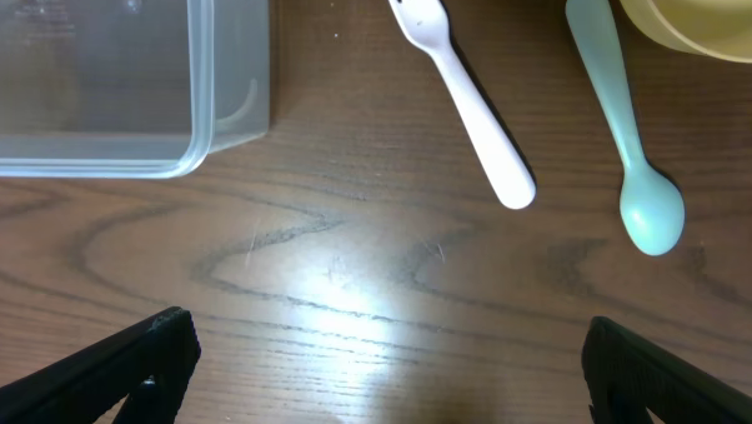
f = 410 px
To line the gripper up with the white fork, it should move 1.7 cm right and 7.5 cm up.
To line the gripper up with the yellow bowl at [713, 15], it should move 17.4 cm right and 7.0 cm up.
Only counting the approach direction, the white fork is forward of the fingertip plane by 17.9 cm.
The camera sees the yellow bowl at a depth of 21.3 cm.
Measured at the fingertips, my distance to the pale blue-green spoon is 20.8 cm.
